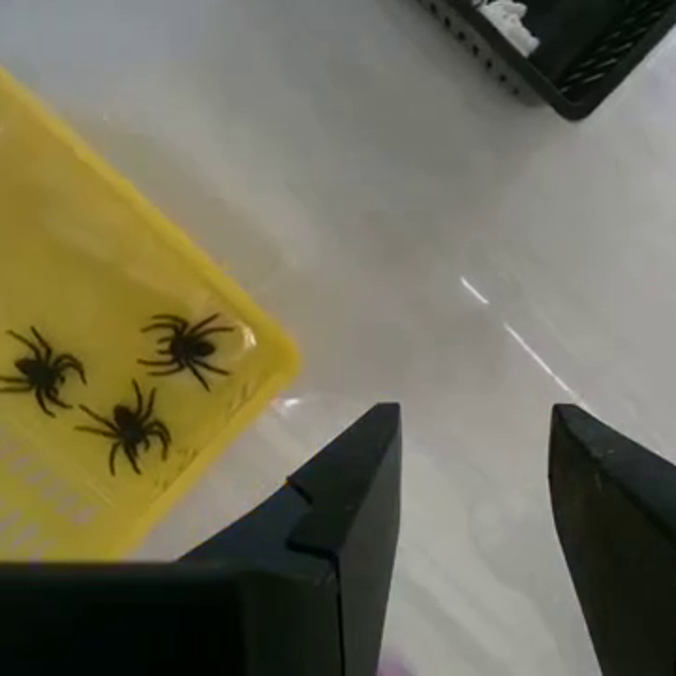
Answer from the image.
Operator: On a centred gripper, which side is a bumper pad against the tiny black leggy spider at (184, 348) least needed, right or left?
[A] right
[B] left
Robot: A
Operator: If this image were split down the middle into two tiles, which tile would lack the tiny black leggy spider at (184, 348), right or left?
[A] left
[B] right
Robot: B
